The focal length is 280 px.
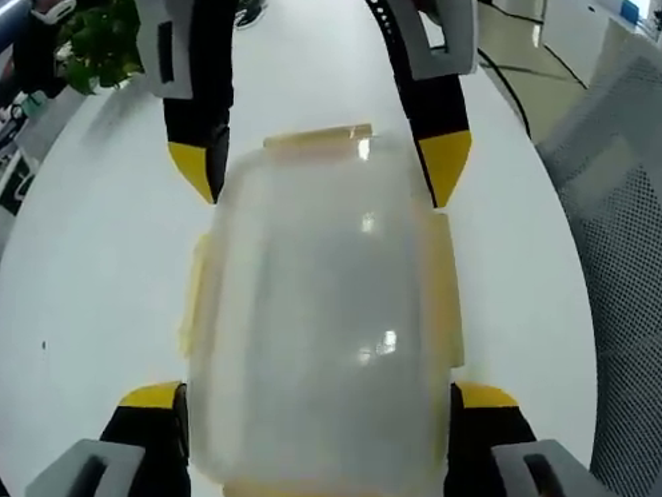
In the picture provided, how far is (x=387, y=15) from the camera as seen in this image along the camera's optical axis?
0.065 meters

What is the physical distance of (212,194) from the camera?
129 millimetres

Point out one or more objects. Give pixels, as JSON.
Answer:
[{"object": "grey mesh chair", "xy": [657, 237]}, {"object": "white table", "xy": [86, 277]}, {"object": "clear plastic container", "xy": [318, 317]}, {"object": "green plant", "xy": [98, 43]}]

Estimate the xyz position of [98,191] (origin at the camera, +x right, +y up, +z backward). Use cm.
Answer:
(-36.5, 9.1, -32.6)

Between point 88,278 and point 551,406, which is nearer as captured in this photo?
point 551,406

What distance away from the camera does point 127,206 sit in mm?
282

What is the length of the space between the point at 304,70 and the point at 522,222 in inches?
12.44

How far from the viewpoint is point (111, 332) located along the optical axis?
211 millimetres

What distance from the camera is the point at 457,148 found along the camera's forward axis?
0.100 metres

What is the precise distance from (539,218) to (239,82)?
406 millimetres

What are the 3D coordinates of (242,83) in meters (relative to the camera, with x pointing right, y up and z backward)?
(-0.127, 0.237, -0.343)

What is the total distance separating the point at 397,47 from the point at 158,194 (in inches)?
11.60

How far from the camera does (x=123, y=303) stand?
0.221 m

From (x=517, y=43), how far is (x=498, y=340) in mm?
2814

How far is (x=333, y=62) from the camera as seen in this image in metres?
0.320

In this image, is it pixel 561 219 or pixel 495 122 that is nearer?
pixel 561 219

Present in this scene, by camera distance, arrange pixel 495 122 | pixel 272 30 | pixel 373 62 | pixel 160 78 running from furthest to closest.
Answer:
pixel 272 30 > pixel 373 62 > pixel 495 122 > pixel 160 78

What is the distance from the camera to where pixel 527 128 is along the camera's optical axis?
0.219 meters
